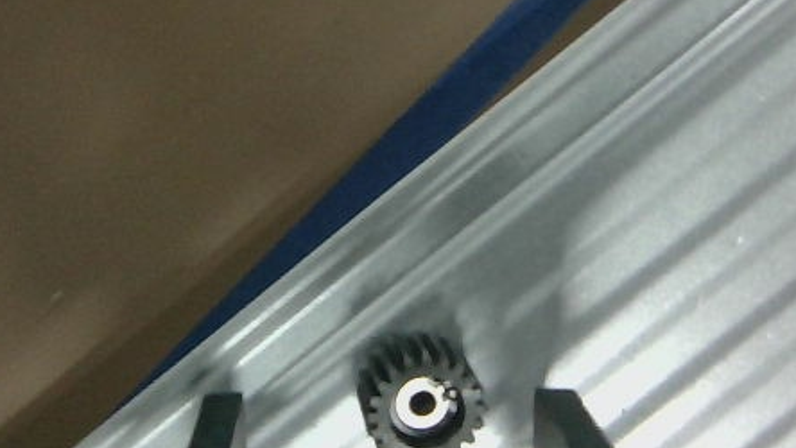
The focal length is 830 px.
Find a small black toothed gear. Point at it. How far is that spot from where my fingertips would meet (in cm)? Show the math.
Where the fingertips would meet: at (387, 438), depth ≈ 16.0 cm
Small black toothed gear: at (420, 391), depth ≈ 15.0 cm
Ahead = object depth - fingertip depth = 15.0 - 16.0 = -1.0 cm
Right of the fingertips ≈ 0.5 cm
Down from the fingertips ≈ -1.2 cm
Total distance = √(ahead² + right² + down²) = √((-1.0)² + 0.5² + (-1.2)²) = 1.6 cm
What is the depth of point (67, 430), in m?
0.161
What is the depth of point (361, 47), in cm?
15.8
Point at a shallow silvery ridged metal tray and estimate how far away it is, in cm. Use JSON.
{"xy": [655, 235], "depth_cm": 16.0}
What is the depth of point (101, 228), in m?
0.159
